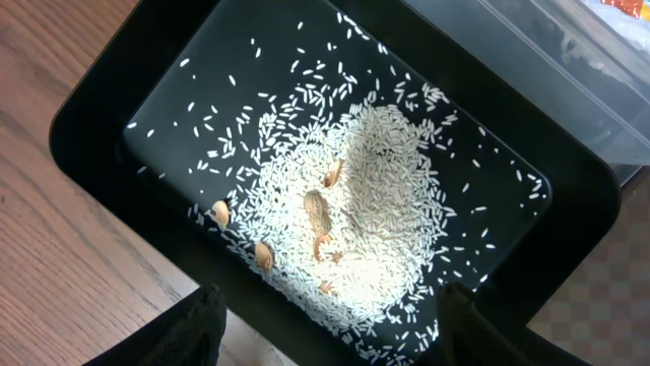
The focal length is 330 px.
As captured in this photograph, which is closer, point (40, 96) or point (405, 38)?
point (405, 38)

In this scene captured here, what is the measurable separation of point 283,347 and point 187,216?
4.09 inches

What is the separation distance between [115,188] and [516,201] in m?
0.249

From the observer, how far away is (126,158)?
0.718 ft

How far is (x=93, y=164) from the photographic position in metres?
0.199

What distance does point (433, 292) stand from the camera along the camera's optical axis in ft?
0.699

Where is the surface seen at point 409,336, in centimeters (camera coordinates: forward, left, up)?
(21.5, -5.4, -10.0)

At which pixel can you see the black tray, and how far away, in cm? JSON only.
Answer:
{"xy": [121, 92], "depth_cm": 20.0}

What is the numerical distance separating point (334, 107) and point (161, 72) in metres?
0.115

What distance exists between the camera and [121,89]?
19.9 centimetres

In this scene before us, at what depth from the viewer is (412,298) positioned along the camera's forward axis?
0.701ft

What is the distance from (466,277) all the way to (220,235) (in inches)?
6.38

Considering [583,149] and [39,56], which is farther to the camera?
[39,56]

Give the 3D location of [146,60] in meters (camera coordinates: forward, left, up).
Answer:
(0.200, 0.110, 0.075)

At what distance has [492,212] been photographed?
0.209m

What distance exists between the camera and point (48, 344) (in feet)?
0.751

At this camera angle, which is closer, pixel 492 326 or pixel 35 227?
pixel 492 326

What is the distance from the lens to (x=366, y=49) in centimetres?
20.8
